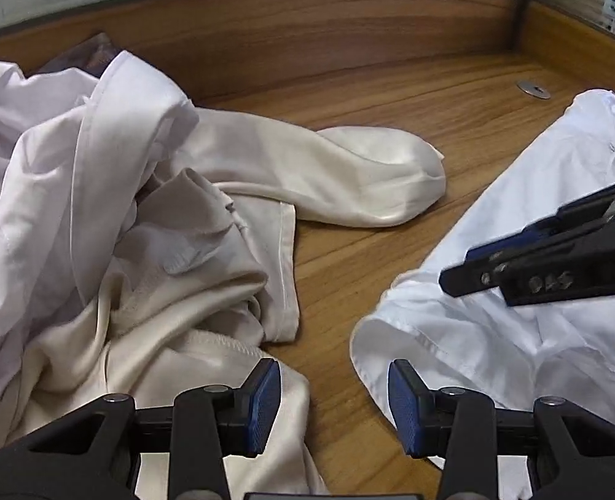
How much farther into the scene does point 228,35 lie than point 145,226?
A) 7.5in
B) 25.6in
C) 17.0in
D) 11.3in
A)
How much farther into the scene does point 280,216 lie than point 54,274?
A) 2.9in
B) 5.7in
B)
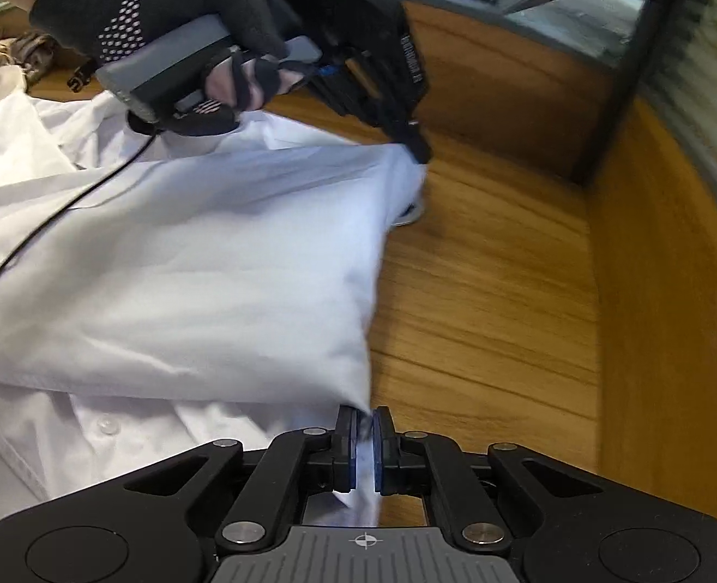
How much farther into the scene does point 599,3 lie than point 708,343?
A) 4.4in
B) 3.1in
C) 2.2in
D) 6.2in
A)
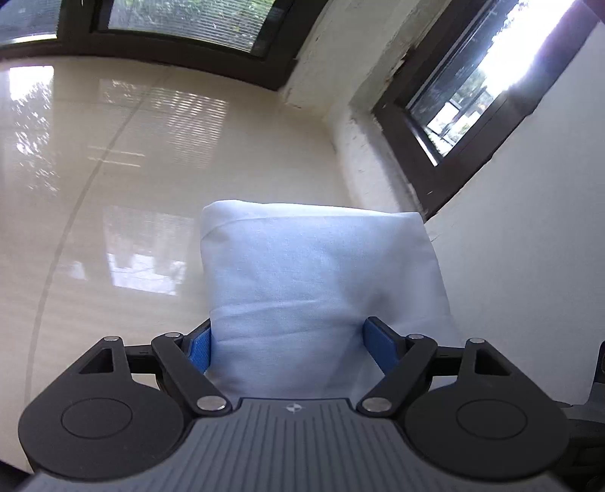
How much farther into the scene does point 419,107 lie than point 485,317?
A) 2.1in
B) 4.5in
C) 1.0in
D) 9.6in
D)
